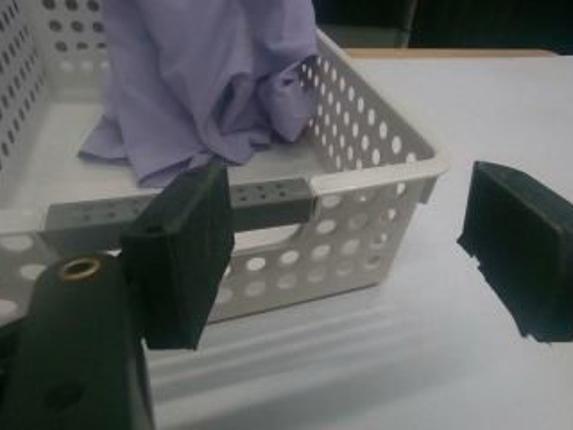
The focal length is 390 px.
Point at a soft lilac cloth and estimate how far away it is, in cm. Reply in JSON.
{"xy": [205, 92], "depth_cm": 24.3}
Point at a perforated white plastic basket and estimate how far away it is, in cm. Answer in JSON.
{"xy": [27, 43], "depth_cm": 29.0}
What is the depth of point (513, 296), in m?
0.090
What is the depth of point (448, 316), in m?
0.207
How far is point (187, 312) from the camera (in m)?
0.077
